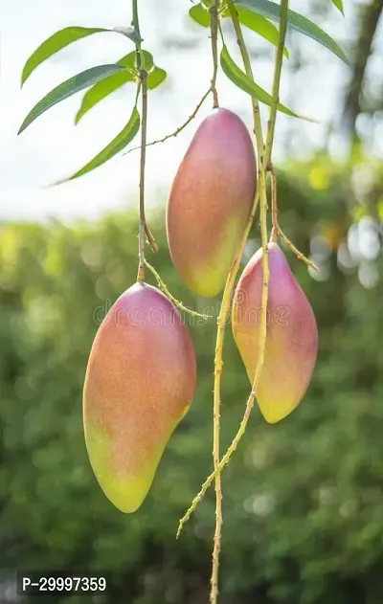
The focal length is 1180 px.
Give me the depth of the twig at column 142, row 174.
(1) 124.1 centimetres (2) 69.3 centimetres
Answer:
(2) 69.3 centimetres
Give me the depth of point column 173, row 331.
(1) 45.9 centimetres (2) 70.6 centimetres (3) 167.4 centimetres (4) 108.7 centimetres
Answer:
(2) 70.6 centimetres
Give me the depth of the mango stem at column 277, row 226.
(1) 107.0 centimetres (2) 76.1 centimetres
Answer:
(2) 76.1 centimetres
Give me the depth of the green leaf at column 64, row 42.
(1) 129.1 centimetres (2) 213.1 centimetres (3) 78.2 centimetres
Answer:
(3) 78.2 centimetres
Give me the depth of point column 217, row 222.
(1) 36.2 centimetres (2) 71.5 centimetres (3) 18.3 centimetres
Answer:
(2) 71.5 centimetres
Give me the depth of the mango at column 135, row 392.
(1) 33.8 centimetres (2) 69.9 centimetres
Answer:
(2) 69.9 centimetres
